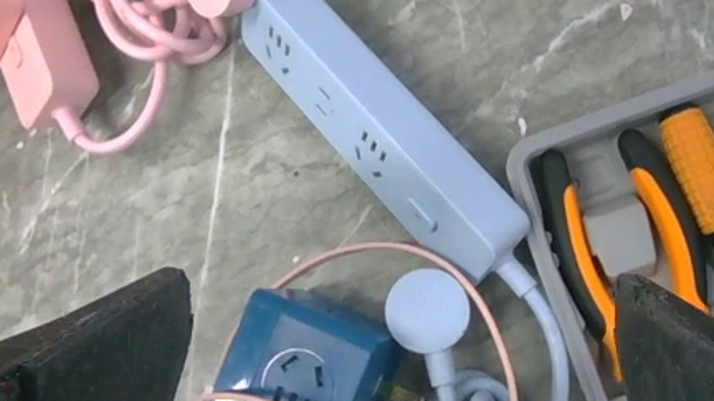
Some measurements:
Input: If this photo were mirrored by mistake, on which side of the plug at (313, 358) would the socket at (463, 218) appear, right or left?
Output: Left.
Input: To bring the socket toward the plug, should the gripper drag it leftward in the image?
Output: Yes.
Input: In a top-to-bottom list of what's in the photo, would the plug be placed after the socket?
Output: Yes.
